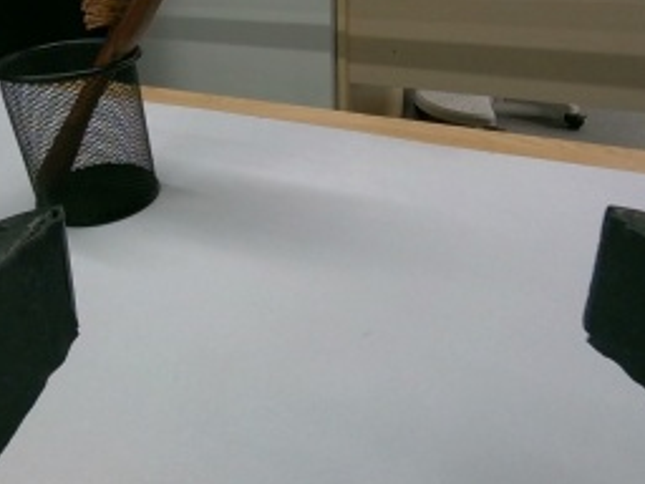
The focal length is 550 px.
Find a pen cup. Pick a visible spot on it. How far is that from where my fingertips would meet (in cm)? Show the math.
Where the fingertips would meet: at (320, 222), depth ~ 11.2 cm
Pen cup: at (107, 190), depth ~ 33.8 cm
Forward = object depth - fingertip depth = 33.8 - 11.2 = 22.6 cm
Right of the fingertips ~ -11.4 cm
Down from the fingertips ~ -0.7 cm
Distance = sqrt(forward**2 + right**2 + down**2) = sqrt(22.6**2 + (-11.4)**2 + (-0.7)**2) = 25.3 cm
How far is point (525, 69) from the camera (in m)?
1.35
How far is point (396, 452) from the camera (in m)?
0.19
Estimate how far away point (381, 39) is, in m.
1.49
